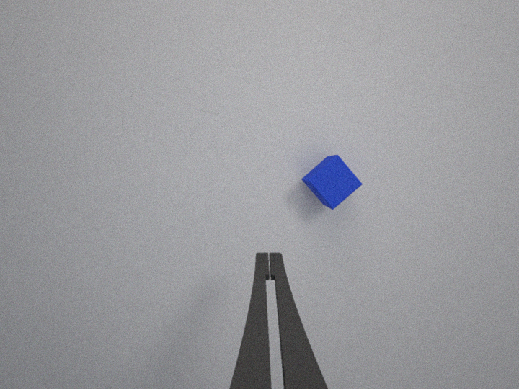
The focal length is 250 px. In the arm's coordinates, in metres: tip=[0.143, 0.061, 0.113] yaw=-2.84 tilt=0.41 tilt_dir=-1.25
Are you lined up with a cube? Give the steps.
Cube: at (331, 181)
Going straight down, the gripper lands at: (264, 227)
Offset right in the image: about 0.052 m
Offset up in the image: about 0.045 m
Image right, in the arm's axes = (cos(yaw), sin(yaw)) = (cos(-2.84), sin(-2.84)) = (-0.955, -0.297)
Image up, in the arm's axes = (-sin(yaw), cos(yaw)) = (0.297, -0.955)
Move = offset right * image right + offset up * image up = 0.052 * (-0.955, -0.297) + 0.045 * (0.297, -0.955) = (-0.036, -0.058) m
Goal = tip + move = (0.143, 0.061) + (-0.036, -0.058) = (0.107, 0.003) m
Distance to move = sqrt((-0.036)^2 + (-0.058)^2) = 0.068 m
Lined up (within 0.02 m)? 0.068 >= 0.02, so no
